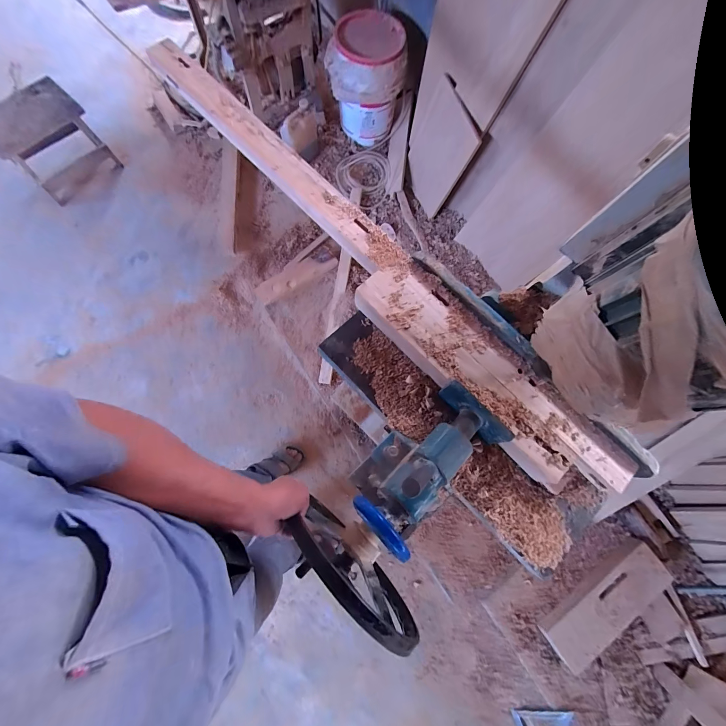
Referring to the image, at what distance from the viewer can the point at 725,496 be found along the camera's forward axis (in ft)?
3.523

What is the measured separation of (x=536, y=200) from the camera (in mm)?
1221

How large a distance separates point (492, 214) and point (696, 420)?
3.342 feet

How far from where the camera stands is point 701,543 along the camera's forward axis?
3.876 ft

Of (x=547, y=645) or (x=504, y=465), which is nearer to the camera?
(x=504, y=465)

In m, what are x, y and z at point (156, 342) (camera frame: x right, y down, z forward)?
(-0.950, -0.094, 1.418)

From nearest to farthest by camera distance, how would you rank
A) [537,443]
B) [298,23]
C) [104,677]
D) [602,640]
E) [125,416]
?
1. [104,677]
2. [125,416]
3. [537,443]
4. [602,640]
5. [298,23]

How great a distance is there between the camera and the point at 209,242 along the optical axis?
1.477 metres

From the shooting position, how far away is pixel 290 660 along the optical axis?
116.0 cm

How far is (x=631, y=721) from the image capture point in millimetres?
1072

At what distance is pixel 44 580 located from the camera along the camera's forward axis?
160 millimetres

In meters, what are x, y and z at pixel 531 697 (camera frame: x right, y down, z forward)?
(0.619, 1.231, 1.135)

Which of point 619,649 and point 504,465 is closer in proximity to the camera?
point 504,465

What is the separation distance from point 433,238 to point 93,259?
1665 millimetres

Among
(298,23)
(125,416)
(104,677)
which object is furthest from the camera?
(298,23)

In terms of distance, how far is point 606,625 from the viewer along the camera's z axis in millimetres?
1080

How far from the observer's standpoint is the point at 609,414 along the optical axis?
27.4 cm

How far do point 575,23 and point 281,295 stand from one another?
4.271ft

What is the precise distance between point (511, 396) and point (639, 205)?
0.281 meters

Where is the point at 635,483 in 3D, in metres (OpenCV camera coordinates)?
(0.993, 0.438, 1.125)

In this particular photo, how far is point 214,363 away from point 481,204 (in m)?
1.394

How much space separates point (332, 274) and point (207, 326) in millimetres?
642

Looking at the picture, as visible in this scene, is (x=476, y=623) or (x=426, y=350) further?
(x=476, y=623)
